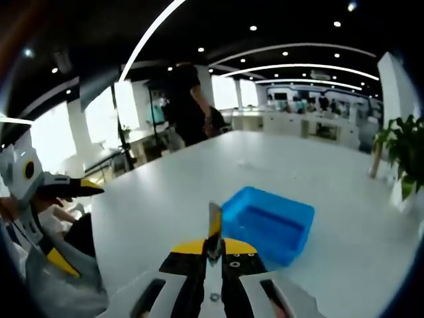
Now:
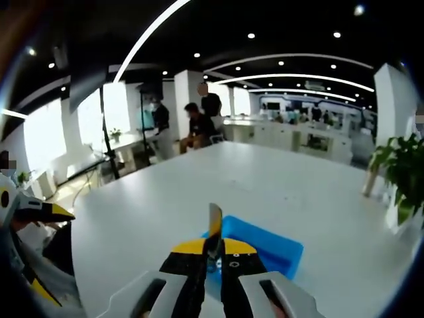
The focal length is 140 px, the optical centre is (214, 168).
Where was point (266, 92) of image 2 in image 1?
[273, 83]
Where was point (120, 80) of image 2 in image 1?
[125, 79]
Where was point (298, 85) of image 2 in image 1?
[304, 74]
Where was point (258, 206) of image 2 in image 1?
[271, 183]
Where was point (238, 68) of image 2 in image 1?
[242, 60]
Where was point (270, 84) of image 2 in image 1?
[276, 75]
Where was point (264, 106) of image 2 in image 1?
[271, 97]
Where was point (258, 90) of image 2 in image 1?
[265, 81]
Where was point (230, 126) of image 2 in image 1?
[238, 118]
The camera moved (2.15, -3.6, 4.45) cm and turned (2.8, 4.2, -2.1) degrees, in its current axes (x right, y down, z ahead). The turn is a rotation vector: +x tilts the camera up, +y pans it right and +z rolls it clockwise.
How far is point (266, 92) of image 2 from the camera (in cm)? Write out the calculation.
In image 1: (273, 83)
Lens distortion: too large to triangulate
Depth ≈ 484.7 cm
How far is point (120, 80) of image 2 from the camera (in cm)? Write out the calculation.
In image 1: (125, 79)
Lens distortion: too large to triangulate
Depth ≈ 275.5 cm
